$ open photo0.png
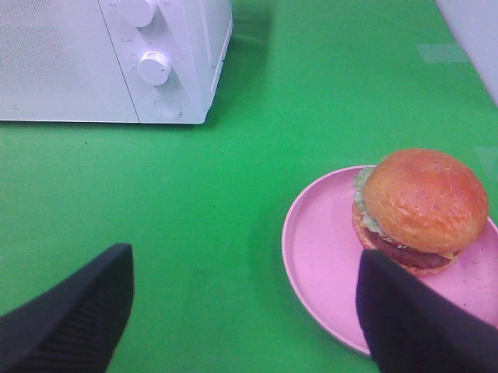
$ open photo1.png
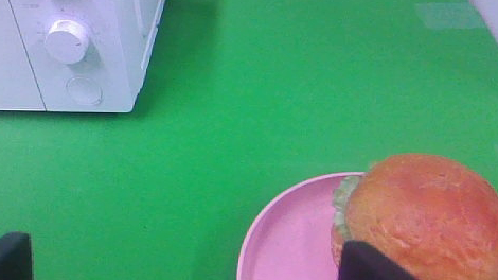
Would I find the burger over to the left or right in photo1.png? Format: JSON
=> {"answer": "right"}
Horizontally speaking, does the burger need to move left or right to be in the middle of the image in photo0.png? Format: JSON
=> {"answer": "left"}
